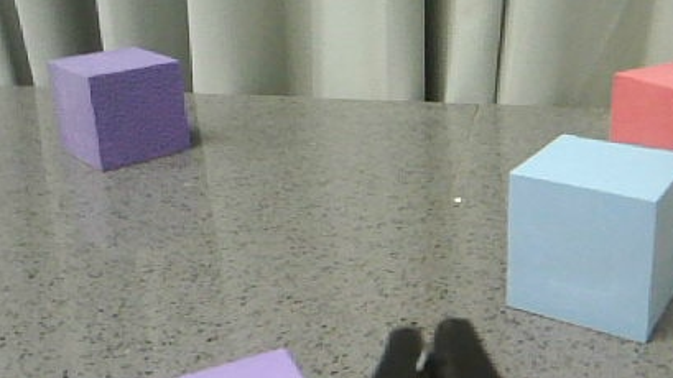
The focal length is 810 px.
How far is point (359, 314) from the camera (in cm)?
33.9
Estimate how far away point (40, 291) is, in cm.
35.9
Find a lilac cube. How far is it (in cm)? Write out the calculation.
Location: (117, 99)
Endpoints: (58, 118), (183, 97)
Size in pixels = √((183 - 58)² + (118 - 97)²) = 127 px
True size ≈ 7.9 cm
Depth = focal length · true size / size in pixels = 810 · 7.9 / 127 = 50.4 cm
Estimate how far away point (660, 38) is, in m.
0.64
